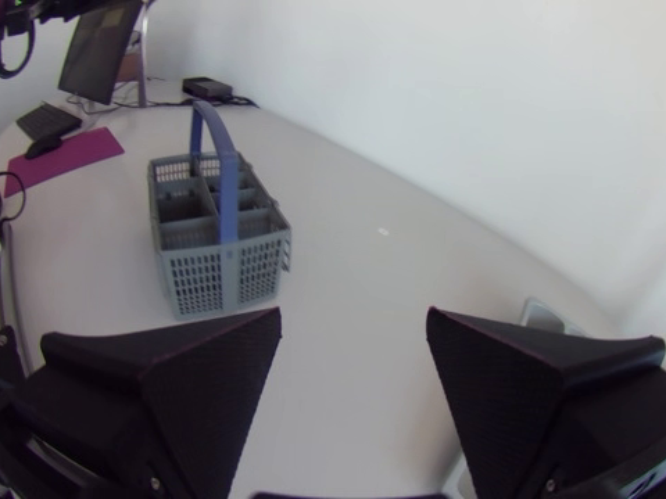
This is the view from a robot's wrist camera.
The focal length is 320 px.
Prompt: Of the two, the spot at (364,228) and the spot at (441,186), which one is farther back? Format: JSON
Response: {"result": "spot at (441,186)"}

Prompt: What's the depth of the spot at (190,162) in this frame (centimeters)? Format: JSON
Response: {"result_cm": 43.0}

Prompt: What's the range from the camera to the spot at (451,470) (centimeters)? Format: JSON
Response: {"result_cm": 24.1}

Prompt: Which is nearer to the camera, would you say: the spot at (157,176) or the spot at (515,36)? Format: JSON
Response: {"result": "spot at (157,176)"}

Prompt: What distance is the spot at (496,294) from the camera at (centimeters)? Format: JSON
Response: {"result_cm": 52.1}

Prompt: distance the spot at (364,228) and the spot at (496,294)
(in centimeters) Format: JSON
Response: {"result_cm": 28.1}

